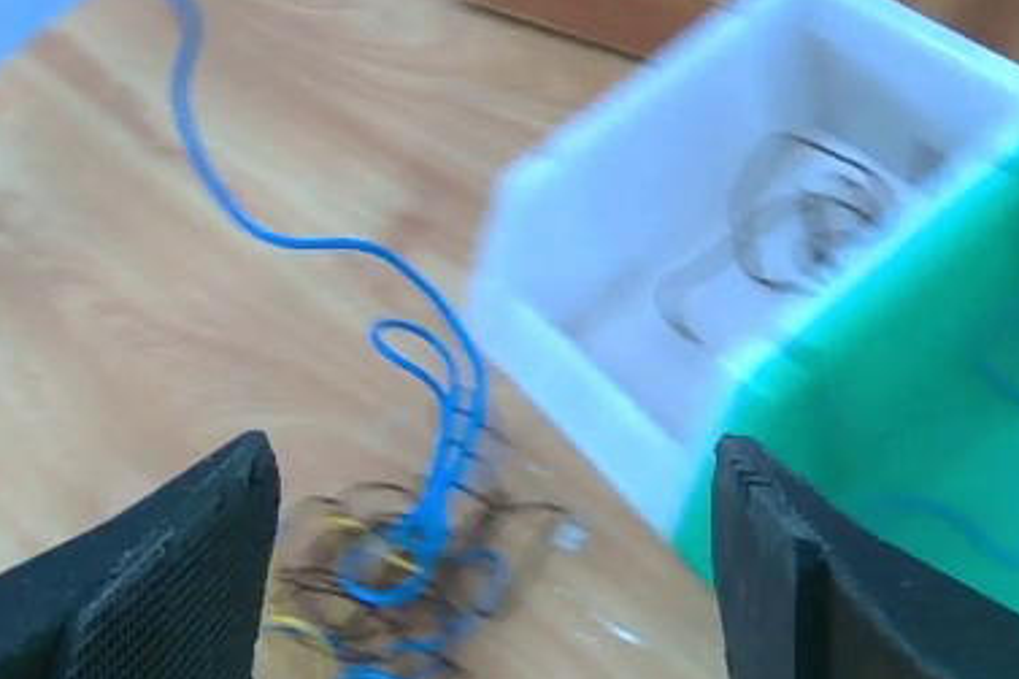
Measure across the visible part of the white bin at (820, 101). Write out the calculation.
Physical span ~ 18.3 cm
Opposite edges: (539, 406), (906, 9)
Apparent span = sqrt((906 - 539)**2 + (406 - 9)**2) = 541 px
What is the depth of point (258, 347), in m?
0.493
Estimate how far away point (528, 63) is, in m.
0.551
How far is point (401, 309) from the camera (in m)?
0.484
